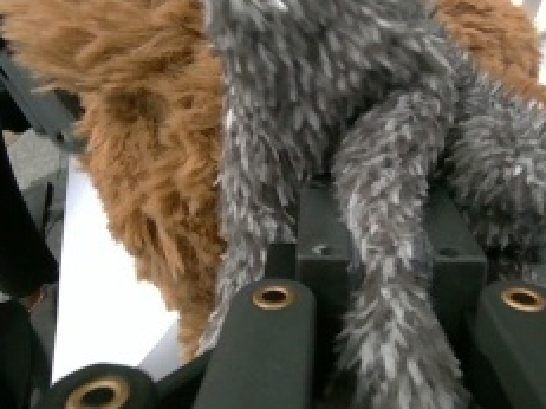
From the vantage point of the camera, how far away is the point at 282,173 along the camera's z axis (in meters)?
0.096

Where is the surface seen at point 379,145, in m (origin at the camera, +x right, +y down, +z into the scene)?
(0.018, -0.010, 0.086)

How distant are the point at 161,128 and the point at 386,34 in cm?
5.9

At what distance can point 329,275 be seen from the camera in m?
0.076

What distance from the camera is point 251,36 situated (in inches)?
3.40

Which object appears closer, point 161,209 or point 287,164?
point 287,164

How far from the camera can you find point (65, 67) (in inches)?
4.54

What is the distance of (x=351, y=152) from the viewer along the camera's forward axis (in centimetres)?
9.0

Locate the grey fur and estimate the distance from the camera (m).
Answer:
[384, 284], 0.071 m

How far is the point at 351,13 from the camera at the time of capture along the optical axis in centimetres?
8.8

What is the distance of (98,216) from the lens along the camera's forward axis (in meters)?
0.322

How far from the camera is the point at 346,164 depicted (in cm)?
9.0

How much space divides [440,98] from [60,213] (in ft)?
4.840

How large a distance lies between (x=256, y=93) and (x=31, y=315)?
0.409 m

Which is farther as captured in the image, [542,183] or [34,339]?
[34,339]

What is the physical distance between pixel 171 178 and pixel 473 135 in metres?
0.070

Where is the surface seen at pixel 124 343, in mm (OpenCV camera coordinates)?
(-70, 66, 254)
